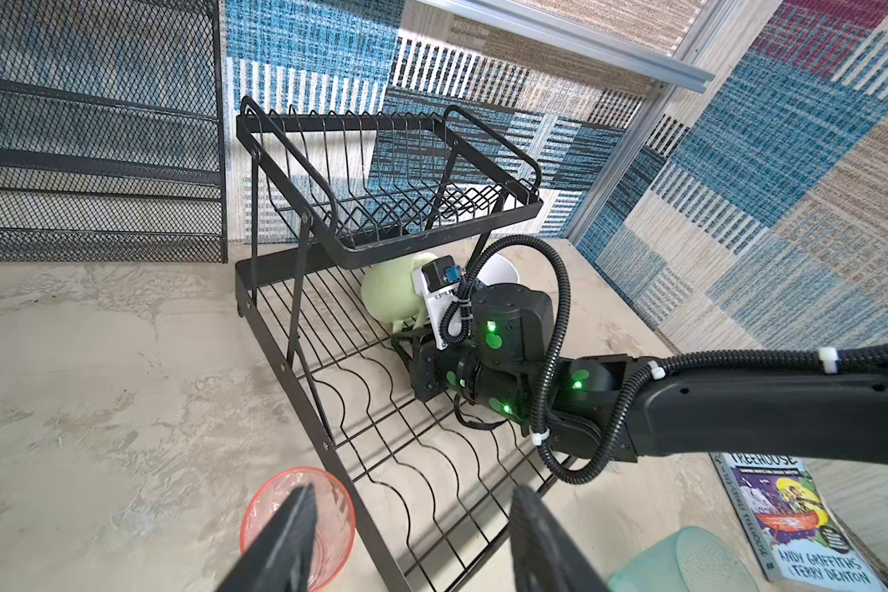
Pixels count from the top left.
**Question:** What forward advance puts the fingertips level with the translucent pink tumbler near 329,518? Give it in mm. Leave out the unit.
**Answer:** 146

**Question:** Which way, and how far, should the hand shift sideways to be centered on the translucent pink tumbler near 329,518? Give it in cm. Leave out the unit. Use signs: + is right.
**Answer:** -7.3

